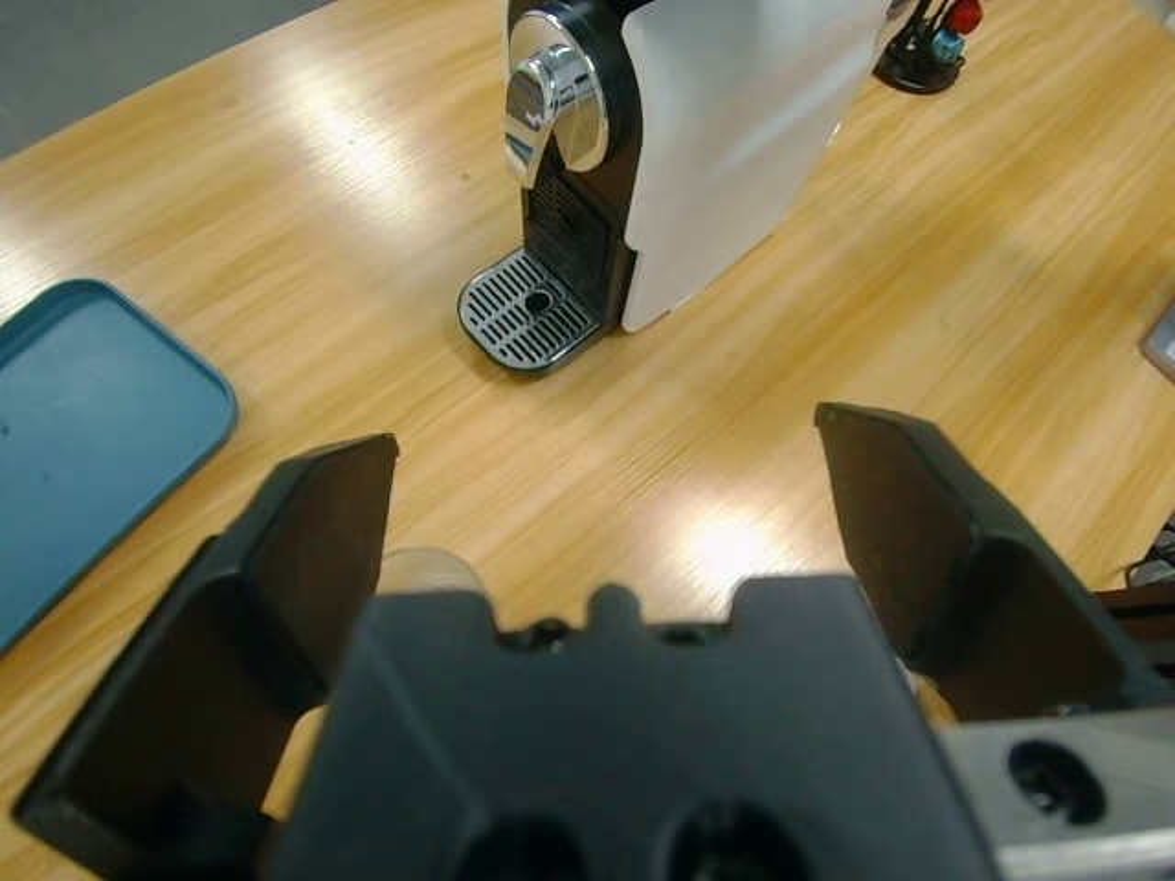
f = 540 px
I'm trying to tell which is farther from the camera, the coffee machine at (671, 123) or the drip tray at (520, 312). the drip tray
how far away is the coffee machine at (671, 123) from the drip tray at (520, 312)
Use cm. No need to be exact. approximately 17 cm
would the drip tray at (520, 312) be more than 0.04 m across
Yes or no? yes
